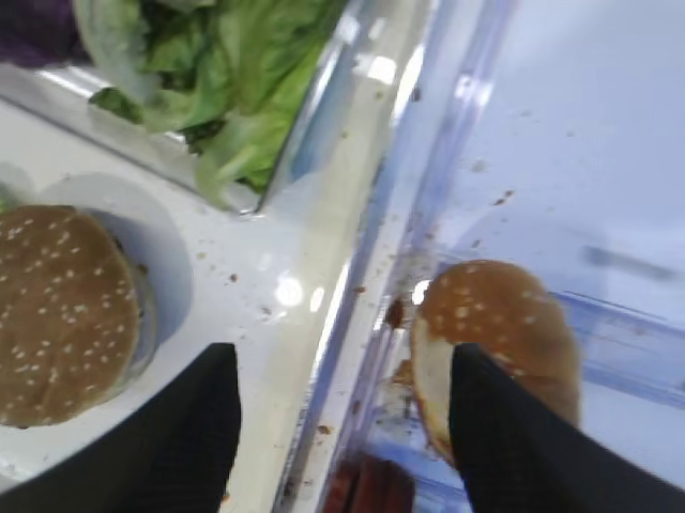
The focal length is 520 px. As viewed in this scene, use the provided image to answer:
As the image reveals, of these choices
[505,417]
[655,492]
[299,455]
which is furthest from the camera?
[299,455]

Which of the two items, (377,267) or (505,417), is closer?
(505,417)

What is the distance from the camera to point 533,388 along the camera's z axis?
16.2 cm

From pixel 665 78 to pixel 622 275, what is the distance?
0.082 meters

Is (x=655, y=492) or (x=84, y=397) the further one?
(x=84, y=397)

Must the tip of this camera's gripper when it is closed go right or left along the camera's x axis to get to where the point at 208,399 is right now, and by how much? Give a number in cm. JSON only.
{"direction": "left", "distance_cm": 2.5}

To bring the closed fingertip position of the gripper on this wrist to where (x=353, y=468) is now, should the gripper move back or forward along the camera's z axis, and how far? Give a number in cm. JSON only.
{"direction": "forward", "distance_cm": 11.0}

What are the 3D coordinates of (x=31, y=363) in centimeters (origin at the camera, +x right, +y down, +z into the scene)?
(-12.6, 5.0, 21.2)

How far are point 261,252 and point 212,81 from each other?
80 millimetres

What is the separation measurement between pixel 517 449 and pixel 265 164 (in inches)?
6.05

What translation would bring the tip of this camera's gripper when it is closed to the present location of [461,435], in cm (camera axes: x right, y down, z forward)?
(2.4, 0.8, -1.0)

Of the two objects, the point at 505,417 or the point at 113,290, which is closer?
the point at 505,417

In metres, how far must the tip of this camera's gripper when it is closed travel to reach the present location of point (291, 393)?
0.153

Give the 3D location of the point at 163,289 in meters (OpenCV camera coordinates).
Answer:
(-0.092, 0.025, 0.263)

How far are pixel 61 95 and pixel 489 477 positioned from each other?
0.830 ft

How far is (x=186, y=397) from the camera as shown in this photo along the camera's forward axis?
0.092 m

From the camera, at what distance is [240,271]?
255 mm

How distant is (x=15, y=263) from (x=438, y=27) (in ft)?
0.654

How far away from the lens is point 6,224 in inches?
8.58

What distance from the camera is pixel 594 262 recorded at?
23.0 cm

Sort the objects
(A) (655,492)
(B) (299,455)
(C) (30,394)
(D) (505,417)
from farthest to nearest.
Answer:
(B) (299,455) > (C) (30,394) > (D) (505,417) > (A) (655,492)

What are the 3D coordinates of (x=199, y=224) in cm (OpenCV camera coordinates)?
(-7.1, -0.7, 25.4)

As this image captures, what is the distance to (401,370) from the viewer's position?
25.3cm

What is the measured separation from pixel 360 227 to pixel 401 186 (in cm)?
2.7

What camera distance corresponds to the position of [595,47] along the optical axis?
21.4 cm

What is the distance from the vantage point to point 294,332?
0.257 metres

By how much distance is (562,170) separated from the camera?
225 millimetres
